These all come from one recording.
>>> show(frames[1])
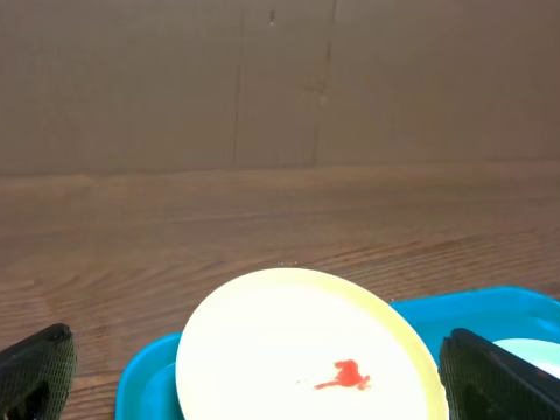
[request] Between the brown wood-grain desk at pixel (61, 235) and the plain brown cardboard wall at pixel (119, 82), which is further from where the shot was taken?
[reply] plain brown cardboard wall
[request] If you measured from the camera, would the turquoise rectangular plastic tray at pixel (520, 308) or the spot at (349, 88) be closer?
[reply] turquoise rectangular plastic tray at pixel (520, 308)
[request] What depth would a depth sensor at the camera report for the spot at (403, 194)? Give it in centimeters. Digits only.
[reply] 61.8
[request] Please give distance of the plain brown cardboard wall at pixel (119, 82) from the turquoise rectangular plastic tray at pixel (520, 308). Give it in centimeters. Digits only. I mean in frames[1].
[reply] 56.9
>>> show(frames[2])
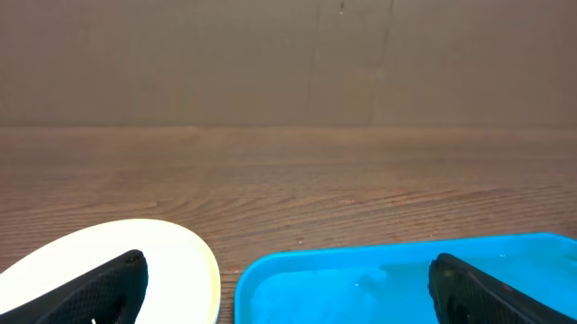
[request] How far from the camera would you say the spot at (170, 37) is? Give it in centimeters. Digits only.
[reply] 52.7
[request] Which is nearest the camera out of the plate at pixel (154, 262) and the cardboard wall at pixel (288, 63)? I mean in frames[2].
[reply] plate
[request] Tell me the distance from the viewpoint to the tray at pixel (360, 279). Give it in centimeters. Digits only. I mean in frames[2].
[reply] 29.3
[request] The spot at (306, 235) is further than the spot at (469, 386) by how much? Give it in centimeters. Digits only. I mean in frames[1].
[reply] 39.2
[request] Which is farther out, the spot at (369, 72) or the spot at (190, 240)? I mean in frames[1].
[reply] spot at (369, 72)
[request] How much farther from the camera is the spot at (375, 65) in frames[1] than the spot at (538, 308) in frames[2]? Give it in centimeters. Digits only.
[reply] 58.4
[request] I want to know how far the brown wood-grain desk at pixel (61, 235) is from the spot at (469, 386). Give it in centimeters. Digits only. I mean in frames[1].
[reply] 44.8
